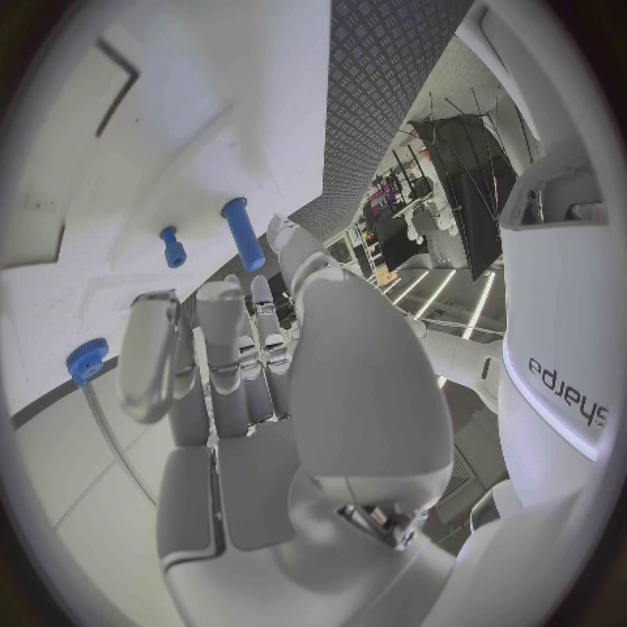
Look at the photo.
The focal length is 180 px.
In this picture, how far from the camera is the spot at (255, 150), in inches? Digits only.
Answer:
3.5
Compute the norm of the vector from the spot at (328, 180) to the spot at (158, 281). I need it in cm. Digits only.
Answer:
20.9
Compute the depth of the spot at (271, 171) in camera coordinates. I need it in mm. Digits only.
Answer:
117
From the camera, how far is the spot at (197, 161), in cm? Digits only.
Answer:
6.7
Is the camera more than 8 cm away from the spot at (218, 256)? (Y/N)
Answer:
Y
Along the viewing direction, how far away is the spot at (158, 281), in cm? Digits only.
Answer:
13.3
